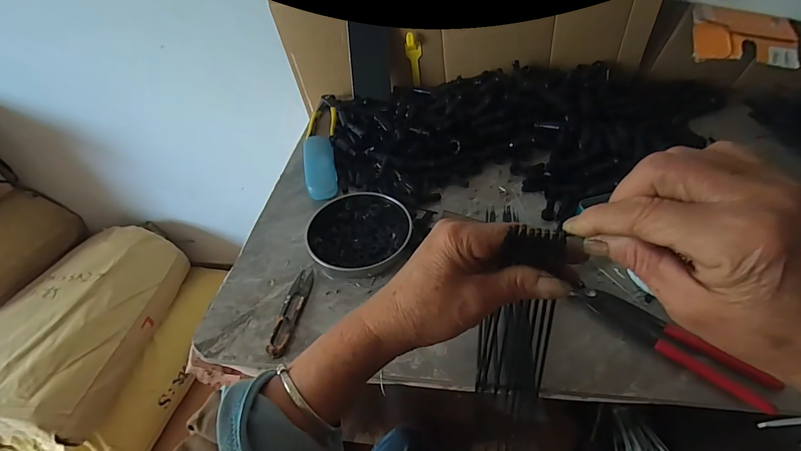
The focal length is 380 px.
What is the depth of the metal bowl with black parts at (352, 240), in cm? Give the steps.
Edge pixels: (305, 235), (412, 235)
Actual size ≈ 14.3 cm
Size in pixels = 412 − 305 = 107 px
Distance = focal length × actual size / size in pixels = 380 × 14.3 / 107 = 50.8 cm
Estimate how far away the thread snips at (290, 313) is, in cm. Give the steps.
Edge pixels: (310, 269), (274, 358)
Actual size ≈ 11.4 cm
Size in pixels = √((310 − 274)² + (358 − 269)²) = 96 px
Distance = focal length × actual size / size in pixels = 380 × 11.4 / 96 = 45.1 cm
